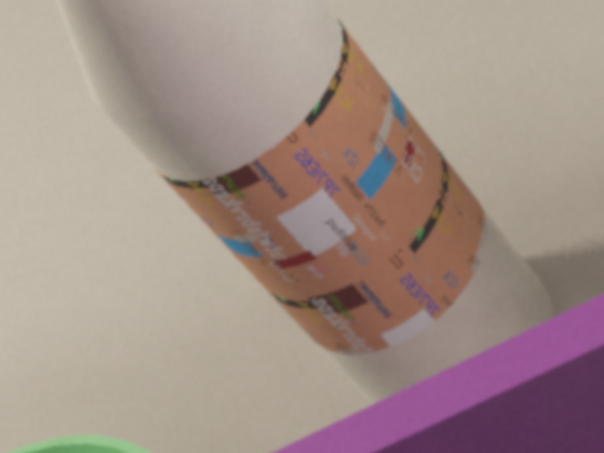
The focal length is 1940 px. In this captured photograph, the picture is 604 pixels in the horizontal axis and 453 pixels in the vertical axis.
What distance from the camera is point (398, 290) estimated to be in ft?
1.65

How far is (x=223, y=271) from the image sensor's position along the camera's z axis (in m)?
0.65

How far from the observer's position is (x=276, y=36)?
0.46 meters

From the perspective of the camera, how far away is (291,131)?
18.44 inches

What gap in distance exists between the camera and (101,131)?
74.7 centimetres

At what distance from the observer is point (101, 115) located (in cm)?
75.4

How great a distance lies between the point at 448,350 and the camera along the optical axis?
51.9 cm
